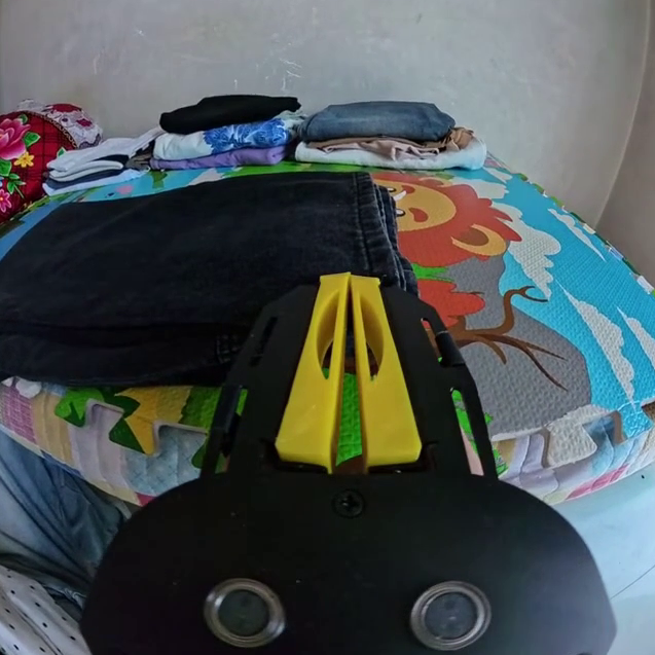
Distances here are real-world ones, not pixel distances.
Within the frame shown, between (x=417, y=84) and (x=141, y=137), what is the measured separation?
1.147 meters

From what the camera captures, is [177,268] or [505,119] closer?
[177,268]

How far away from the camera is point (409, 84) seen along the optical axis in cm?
88.7

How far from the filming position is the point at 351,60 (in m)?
0.832

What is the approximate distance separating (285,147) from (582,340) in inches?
35.31

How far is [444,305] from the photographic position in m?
0.321

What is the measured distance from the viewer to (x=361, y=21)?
0.703 m

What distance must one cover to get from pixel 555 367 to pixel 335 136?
0.804m

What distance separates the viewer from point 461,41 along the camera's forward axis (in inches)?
28.00

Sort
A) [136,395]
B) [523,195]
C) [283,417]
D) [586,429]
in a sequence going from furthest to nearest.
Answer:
[523,195], [136,395], [586,429], [283,417]

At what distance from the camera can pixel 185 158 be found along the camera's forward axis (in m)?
0.770

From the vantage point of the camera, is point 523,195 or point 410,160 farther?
point 410,160

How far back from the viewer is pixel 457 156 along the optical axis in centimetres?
68.1

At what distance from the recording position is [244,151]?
2.442ft

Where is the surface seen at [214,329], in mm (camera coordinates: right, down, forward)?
(-101, 4, 250)

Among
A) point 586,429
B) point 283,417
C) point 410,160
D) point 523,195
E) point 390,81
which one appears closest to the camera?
point 283,417

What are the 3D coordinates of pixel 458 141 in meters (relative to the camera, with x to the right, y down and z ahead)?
(0.373, -0.524, 0.658)

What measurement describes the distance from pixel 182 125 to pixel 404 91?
892mm

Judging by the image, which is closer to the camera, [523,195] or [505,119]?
[523,195]

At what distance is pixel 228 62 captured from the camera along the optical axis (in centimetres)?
84.1

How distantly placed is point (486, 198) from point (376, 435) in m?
0.673

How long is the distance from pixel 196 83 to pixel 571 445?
5.180ft

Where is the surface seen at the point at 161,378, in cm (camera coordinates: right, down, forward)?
(-16.0, 5.3, 25.6)
